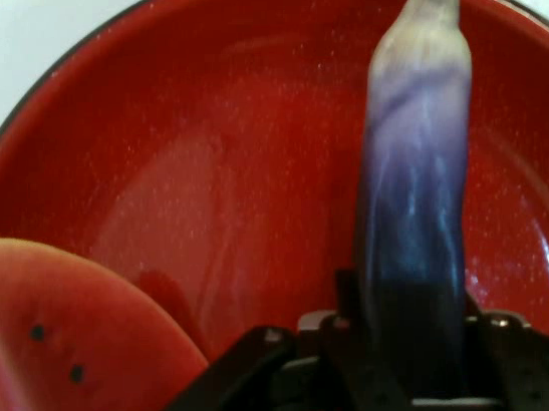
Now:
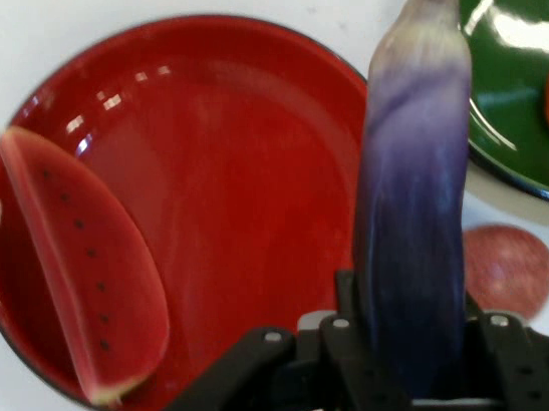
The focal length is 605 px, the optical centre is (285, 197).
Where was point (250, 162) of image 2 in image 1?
hidden
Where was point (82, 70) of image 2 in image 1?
[87, 82]
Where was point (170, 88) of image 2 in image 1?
[237, 96]
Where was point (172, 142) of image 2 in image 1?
[248, 193]
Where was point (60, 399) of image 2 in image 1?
out of view
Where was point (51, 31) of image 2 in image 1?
out of view
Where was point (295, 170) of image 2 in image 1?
[468, 239]
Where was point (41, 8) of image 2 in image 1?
out of view
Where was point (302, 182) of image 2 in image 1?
[482, 262]
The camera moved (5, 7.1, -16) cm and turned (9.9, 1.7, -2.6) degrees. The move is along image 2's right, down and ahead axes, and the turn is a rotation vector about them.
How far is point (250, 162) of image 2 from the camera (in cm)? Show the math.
In image 1: hidden, so can't triangulate
Estimated depth ≈ 37.4 cm
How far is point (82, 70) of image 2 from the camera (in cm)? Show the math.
In image 1: (87, 82)
Lens distortion: small
With the camera's turn undone = (87, 82) rotated by (-9.9, -1.7, 2.6) degrees = (74, 178)
Disparity in y = 178 - 70 = 108 px
Pixels from centre = 178 - 197 = -19 px
Depth = (focal length · move down - pixels from centre · move ahead) / disparity = (605 · 7.1 - (-19) · (-16)) / 108 = (4295.5 - 304) / 108 = 3991.5 / 108 = 37.0 cm
